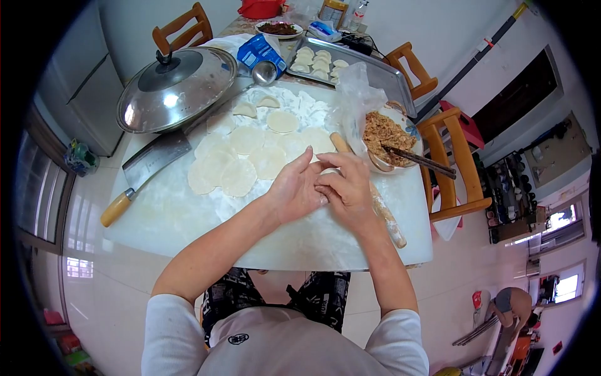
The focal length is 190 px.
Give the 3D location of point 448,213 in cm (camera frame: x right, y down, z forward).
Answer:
(46.0, 5.1, 52.5)

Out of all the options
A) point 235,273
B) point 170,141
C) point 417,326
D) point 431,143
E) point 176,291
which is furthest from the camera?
point 431,143

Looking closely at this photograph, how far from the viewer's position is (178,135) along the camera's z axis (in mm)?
328

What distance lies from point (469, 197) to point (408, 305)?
425 millimetres

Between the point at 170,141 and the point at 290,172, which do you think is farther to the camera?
the point at 170,141

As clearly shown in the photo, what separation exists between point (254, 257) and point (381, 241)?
0.217 m

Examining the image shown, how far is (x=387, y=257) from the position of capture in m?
0.309

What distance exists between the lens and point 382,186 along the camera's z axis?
0.417 metres

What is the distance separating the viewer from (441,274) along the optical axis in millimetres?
1426

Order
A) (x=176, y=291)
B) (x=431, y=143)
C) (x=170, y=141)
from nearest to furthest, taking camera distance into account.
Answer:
(x=176, y=291)
(x=170, y=141)
(x=431, y=143)

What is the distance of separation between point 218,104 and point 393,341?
0.591 m

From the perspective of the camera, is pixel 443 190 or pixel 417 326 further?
pixel 443 190

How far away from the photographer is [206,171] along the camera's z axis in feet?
1.045

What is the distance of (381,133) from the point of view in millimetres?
415

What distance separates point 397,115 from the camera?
428 mm

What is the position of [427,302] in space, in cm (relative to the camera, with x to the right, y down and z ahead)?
(108.6, 97.1, 135.6)

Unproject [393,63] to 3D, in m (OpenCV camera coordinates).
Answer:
(0.474, -0.777, 0.835)

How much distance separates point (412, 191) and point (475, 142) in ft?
4.491

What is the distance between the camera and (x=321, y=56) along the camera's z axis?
54.6 centimetres

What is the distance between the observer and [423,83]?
25.07 inches

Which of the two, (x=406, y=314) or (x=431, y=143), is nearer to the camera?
(x=406, y=314)

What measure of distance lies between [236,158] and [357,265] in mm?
308

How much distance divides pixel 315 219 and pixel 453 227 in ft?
4.337
